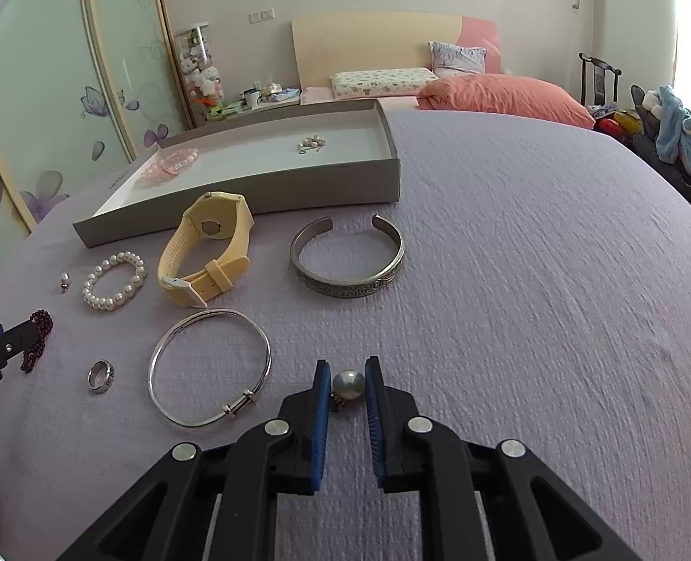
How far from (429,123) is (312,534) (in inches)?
16.22

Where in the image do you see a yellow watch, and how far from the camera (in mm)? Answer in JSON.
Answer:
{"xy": [206, 250], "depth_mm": 203}

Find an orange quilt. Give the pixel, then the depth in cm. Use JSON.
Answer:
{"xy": [501, 95], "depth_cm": 87.7}

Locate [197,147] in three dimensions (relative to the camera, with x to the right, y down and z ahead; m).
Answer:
(-0.206, -0.188, 0.360)

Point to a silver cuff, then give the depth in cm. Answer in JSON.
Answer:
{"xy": [349, 263], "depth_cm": 17.7}

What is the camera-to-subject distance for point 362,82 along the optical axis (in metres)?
1.50

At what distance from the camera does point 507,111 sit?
884 mm

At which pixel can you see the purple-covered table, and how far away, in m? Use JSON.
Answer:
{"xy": [546, 268], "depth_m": 0.159}

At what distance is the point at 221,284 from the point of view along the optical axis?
163mm

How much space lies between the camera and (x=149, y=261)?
0.20 metres

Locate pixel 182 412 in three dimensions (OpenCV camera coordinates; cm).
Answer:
(-7.9, 6.2, 12.1)

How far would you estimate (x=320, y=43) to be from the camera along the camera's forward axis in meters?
1.58

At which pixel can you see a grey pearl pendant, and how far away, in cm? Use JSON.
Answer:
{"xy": [349, 383], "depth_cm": 11.7}

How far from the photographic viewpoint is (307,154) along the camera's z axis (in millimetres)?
292

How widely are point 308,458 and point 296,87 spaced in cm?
229.8

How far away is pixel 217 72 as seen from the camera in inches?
63.34

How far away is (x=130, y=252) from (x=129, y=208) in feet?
0.13

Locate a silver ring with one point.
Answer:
(101, 376)

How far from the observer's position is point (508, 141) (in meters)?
0.30

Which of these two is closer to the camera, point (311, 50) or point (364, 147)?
point (364, 147)

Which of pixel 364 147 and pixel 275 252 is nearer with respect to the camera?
pixel 275 252

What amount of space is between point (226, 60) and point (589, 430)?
2439mm

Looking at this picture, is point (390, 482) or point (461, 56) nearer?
point (390, 482)
